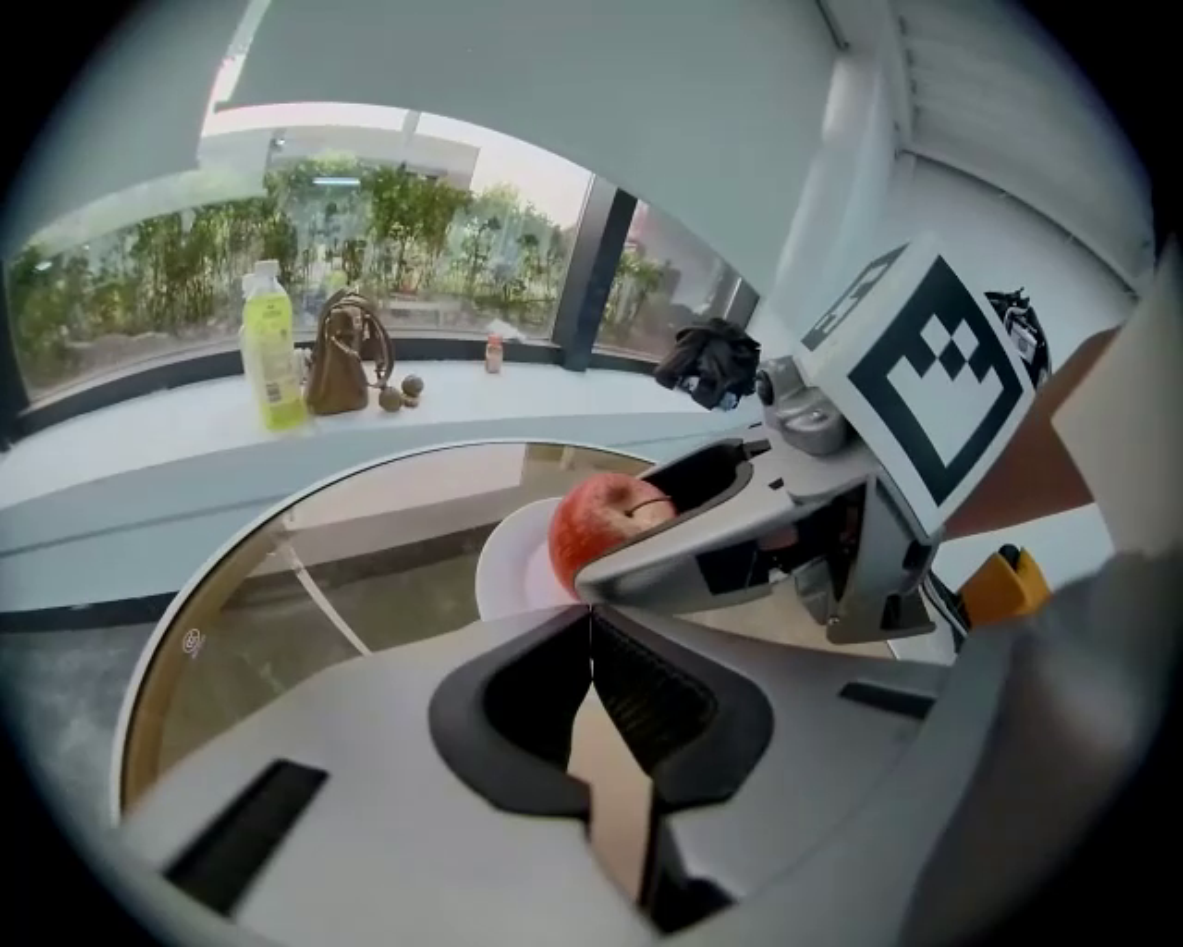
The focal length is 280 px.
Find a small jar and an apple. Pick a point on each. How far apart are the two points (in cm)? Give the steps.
Small jar: at (494, 344), depth ≈ 64.6 cm
Apple: at (596, 526), depth ≈ 14.0 cm
Offset across the image ≈ 43.0 cm
Depth offset = 64.6 − 14.0 = 50.6 cm
Distance = √(offset across the image² + depth offset²) = √(43.0² + 50.6²) = 66.4 cm
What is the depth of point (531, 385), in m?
0.68
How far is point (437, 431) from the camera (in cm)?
44.4
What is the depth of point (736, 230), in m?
0.81
